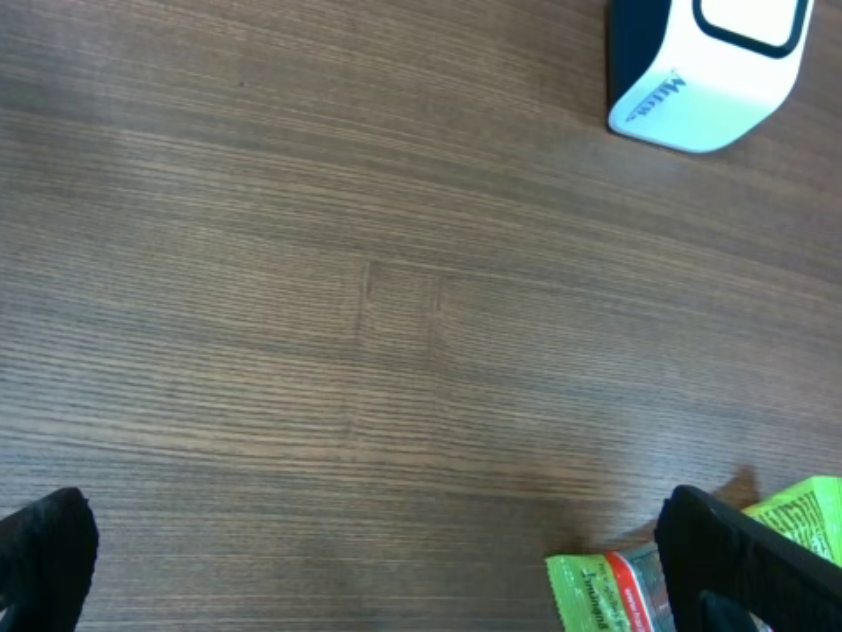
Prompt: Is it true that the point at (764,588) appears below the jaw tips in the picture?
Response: yes

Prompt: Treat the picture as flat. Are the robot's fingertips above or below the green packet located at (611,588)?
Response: above

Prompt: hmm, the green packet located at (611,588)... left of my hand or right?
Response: right

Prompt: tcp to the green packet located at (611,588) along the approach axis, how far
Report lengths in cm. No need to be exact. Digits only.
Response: 10

